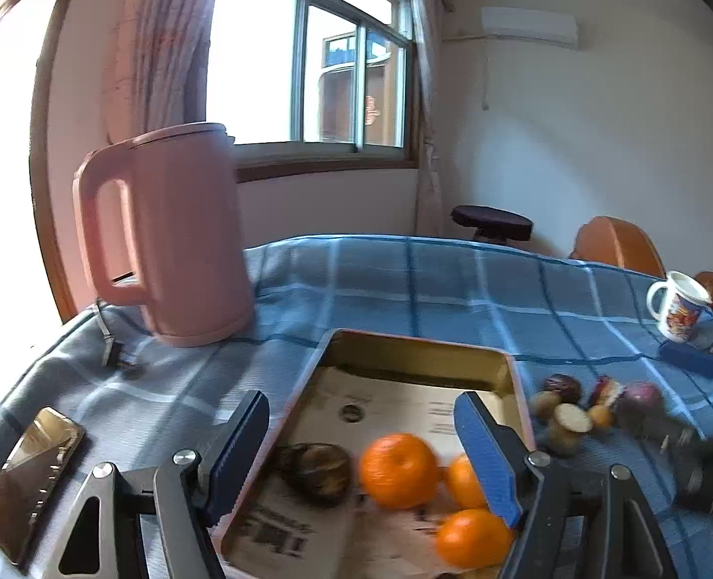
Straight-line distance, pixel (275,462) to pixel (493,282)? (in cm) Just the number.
36.0
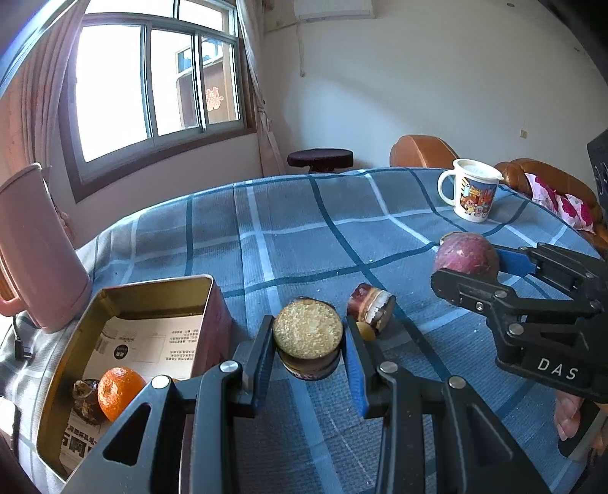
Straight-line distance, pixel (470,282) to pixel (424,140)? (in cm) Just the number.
150.0
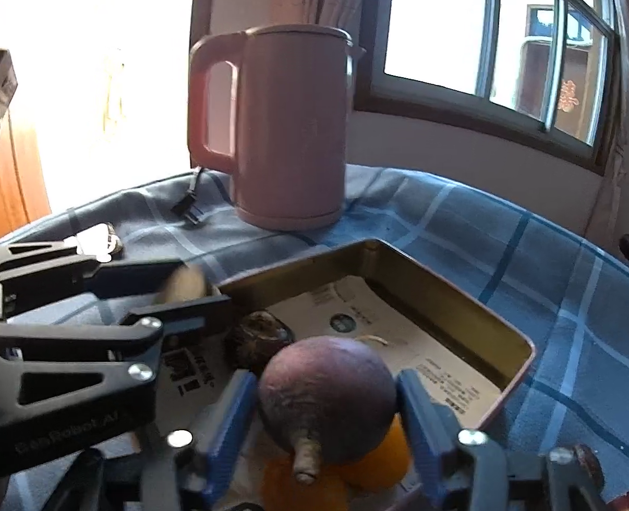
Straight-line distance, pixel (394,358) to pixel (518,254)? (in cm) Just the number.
20.1
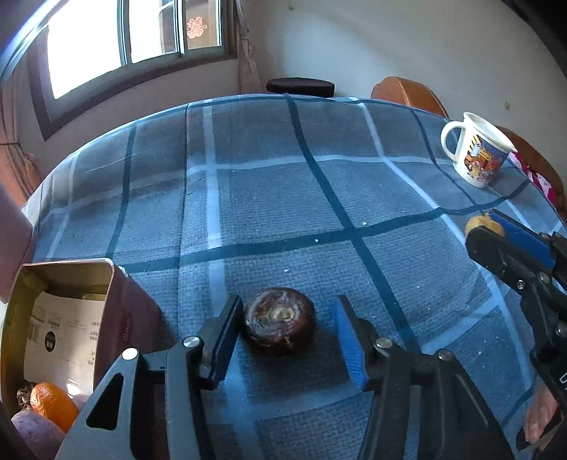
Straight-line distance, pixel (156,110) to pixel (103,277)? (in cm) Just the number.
142.5
